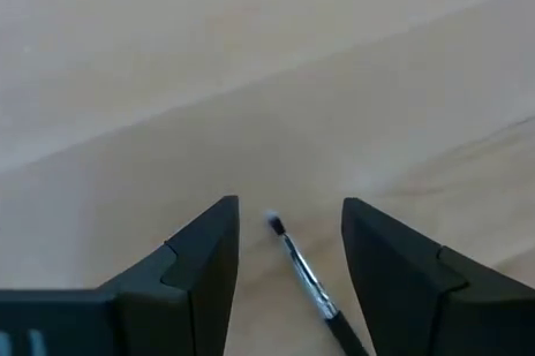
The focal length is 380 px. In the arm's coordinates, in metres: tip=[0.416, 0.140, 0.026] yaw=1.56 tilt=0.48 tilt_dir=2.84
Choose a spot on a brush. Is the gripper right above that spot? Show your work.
Brush: at (336, 322)
Where the gripper would land: (285, 213)
Error right in the picture ≈ 0.017 m
Error up in the picture ≈ -0.037 m
Picture right, in the arm's axes = (cos(yaw), sin(yaw)) = (cos(1.56), sin(1.56)) = (0.011, 1.000)
Picture up, in the arm's axes = (-sin(yaw), cos(yaw)) = (-1.000, 0.011)
Move = error right × picture right + error up × picture up = 0.017 × (0.011, 1.000) + (-0.037) × (-1.000, 0.011) = (0.037, 0.017) m
New position = tip + move = (0.416, 0.140) + (0.037, 0.017) = (0.453, 0.157) m
Length of the move = √(0.037² + 0.017²) = 0.041 m
Lined up (within 0.02 m)? 0.041 ≥ 0.02, so no
